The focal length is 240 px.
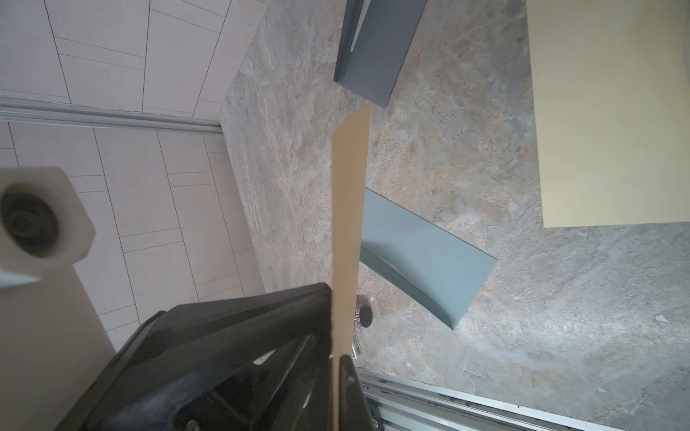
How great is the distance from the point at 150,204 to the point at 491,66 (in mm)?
766

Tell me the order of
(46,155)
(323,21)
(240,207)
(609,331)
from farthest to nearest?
(240,207) > (46,155) > (323,21) > (609,331)

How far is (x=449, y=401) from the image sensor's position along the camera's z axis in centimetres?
35.6

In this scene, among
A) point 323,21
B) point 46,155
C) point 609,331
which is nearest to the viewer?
point 609,331

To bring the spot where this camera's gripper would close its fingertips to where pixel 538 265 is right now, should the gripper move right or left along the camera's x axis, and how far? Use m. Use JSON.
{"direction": "right", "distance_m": 0.213}

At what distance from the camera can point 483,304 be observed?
0.976 feet

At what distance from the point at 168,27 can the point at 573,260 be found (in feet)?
2.357

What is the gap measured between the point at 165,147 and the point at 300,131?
0.457 m

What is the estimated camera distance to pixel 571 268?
0.234m

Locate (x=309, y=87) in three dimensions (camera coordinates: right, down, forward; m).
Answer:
(-0.046, -0.245, 0.448)

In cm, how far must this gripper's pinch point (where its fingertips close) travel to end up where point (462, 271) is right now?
26.9

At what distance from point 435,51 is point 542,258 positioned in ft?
0.811

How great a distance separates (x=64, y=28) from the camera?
1.370ft

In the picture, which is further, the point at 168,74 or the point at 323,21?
the point at 168,74

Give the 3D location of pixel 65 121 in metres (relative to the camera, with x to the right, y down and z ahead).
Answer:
(-0.621, -0.233, 0.559)

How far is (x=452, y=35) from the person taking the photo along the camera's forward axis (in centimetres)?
27.1

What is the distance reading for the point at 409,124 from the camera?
0.325 meters

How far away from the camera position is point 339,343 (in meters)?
0.081

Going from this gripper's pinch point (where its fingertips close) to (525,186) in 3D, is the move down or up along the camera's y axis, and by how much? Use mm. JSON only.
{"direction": "up", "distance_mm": 91}

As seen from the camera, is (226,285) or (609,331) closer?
(609,331)

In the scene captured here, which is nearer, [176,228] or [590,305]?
[590,305]

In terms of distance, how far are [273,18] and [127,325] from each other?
70.7 centimetres

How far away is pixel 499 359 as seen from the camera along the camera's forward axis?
11.62 inches

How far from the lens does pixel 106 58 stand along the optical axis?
487 millimetres

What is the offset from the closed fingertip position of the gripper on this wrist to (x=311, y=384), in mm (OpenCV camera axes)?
(-11, 16, 16)

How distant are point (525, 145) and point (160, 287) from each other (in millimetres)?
771

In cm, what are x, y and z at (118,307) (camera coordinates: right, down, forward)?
(-50.2, 17.2, 56.2)
